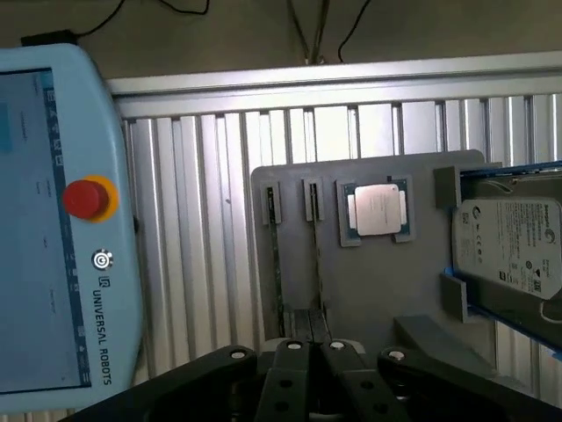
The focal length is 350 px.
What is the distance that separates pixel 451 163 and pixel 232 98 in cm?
20.5

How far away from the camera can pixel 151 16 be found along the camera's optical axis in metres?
1.145

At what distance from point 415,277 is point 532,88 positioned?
0.666 feet

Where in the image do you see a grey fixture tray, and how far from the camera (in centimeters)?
(386, 299), 31.1 centimeters

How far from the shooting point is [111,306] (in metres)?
0.279

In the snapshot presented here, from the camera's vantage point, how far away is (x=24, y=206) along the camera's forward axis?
281 mm

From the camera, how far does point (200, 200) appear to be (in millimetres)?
320

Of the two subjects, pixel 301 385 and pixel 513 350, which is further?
pixel 513 350

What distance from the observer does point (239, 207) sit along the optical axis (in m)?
0.320

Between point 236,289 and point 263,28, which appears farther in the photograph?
point 263,28

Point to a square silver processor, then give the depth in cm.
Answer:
[378,212], 29.5 cm

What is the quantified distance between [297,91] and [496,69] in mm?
182

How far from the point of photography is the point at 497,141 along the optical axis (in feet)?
1.028

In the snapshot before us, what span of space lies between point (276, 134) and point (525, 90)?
23.1 centimetres

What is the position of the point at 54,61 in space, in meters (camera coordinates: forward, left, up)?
(0.270, 0.179, 0.122)

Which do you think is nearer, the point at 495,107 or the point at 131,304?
the point at 131,304

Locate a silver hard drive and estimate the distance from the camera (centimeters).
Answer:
(508, 241), 22.8 centimeters

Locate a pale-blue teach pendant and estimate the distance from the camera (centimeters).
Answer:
[53, 229], 28.1 centimeters

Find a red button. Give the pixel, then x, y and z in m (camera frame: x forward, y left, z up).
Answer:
[86,200], at (0.256, 0.144, 0.011)

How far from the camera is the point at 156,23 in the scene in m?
1.145

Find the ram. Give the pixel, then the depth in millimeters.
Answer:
[317, 264], 308 millimeters

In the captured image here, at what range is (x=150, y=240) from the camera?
1.051ft

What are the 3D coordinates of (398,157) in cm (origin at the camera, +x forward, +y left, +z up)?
(30.6, -10.5, 5.1)
